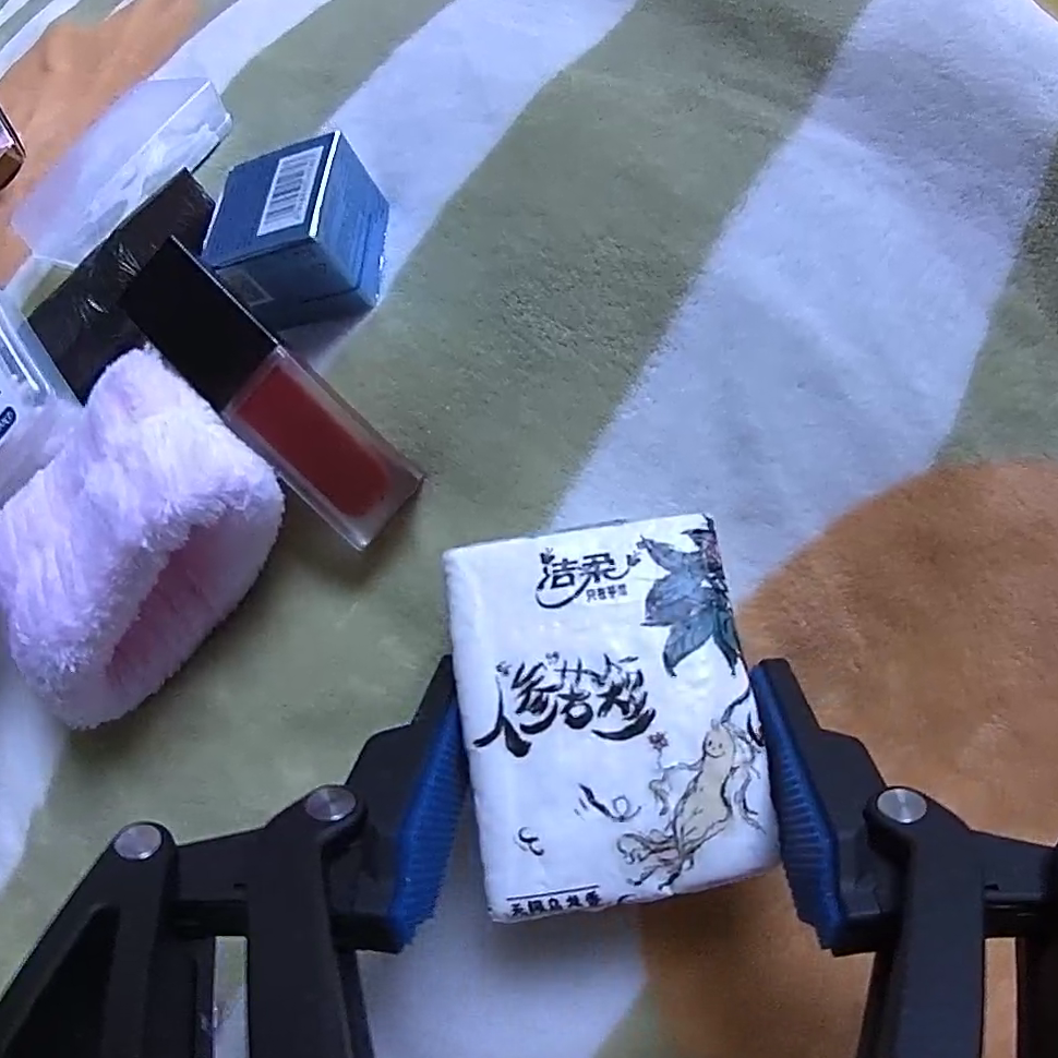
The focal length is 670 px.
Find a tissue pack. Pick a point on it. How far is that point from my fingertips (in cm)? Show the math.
Where the fingertips would meet: at (614, 690), depth ≈ 12.9 cm
Tissue pack: at (610, 712), depth ≈ 9.9 cm
Forward = object depth − fingertip depth = 9.9 − 12.9 = -3.0 cm
Right of the fingertips ≈ -0.1 cm
Down from the fingertips ≈ -0.5 cm
Distance = √(forward² + right² + down²) = √((-3.0)² + (-0.1)² + (-0.5)²) = 3.0 cm
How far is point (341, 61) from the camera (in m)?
0.190
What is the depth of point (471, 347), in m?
0.149
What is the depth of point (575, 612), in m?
0.106
